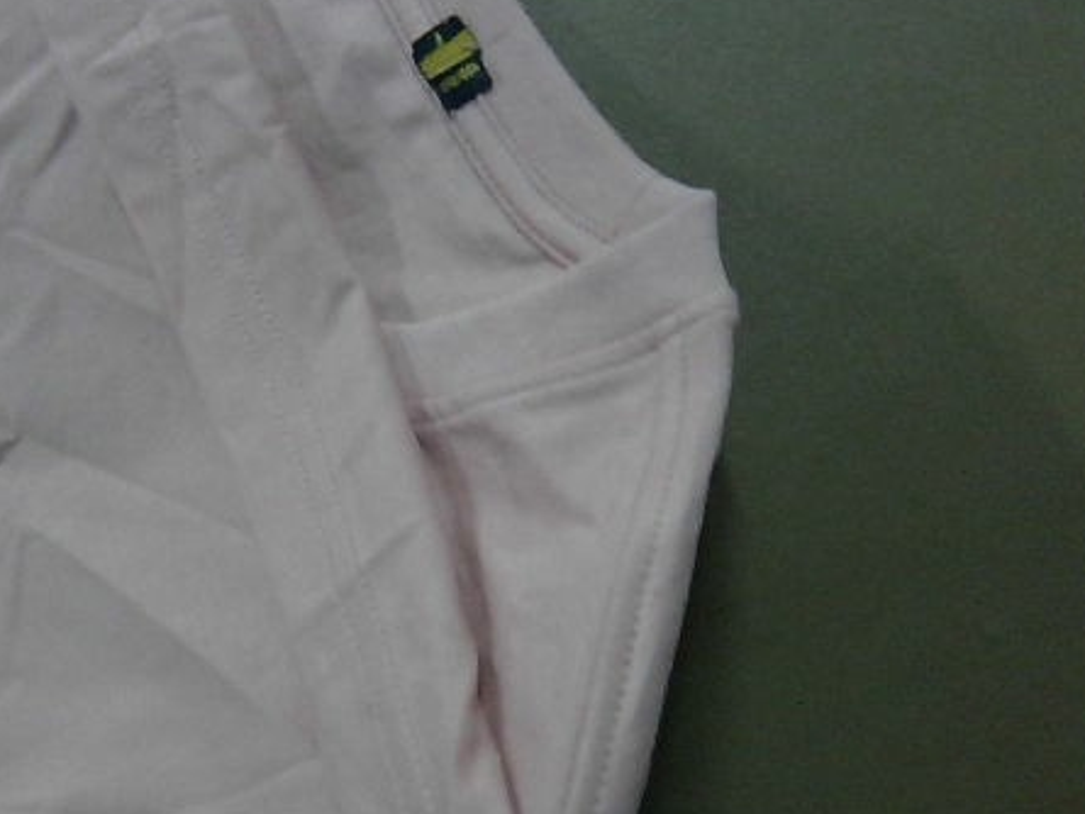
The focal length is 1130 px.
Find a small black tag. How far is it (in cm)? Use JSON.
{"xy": [449, 54], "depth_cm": 22.6}
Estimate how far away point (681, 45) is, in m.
0.221
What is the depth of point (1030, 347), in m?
0.213
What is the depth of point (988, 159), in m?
0.213
